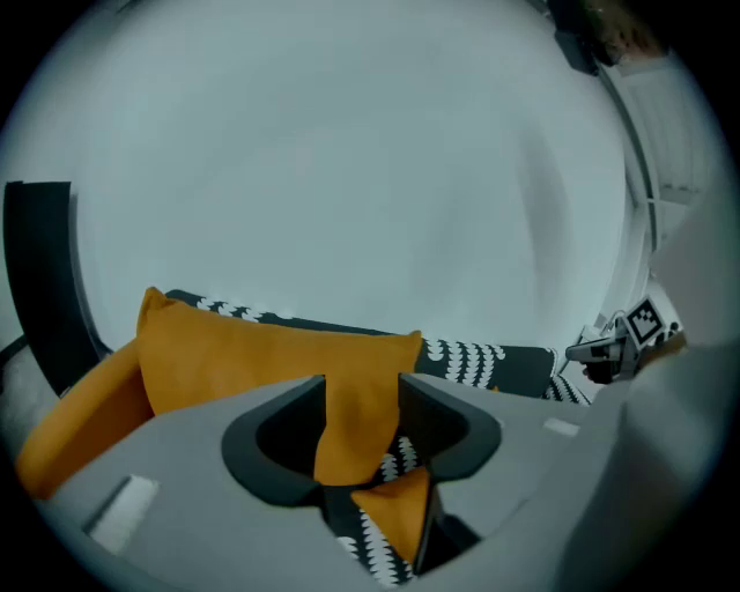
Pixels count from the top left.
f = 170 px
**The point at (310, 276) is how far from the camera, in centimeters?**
38.7 centimeters

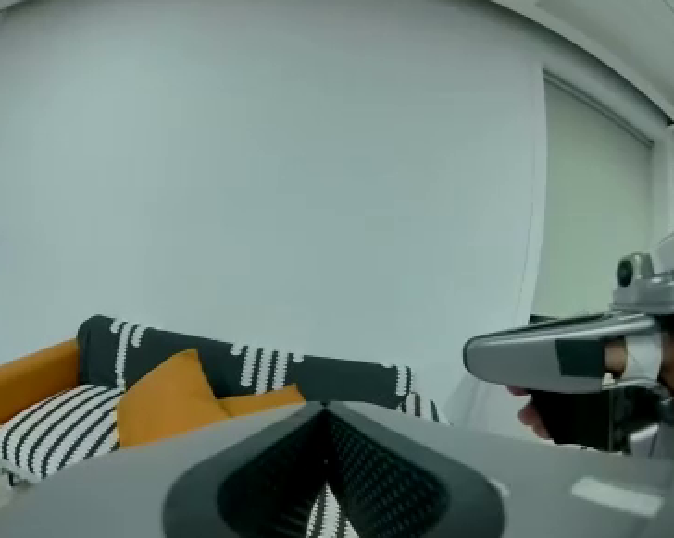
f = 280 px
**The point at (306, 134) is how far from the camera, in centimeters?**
116.4 centimeters

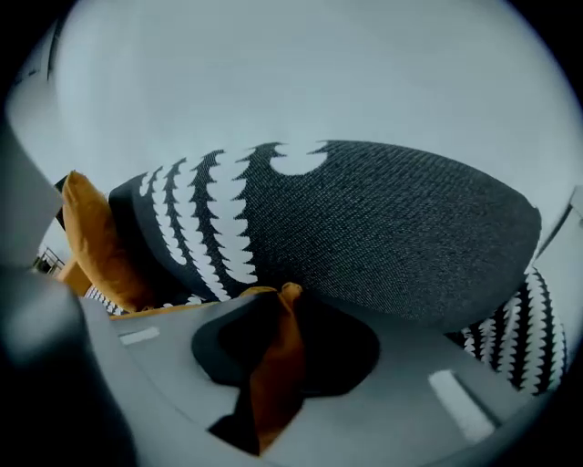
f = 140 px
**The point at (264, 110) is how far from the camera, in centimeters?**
12.2 centimeters

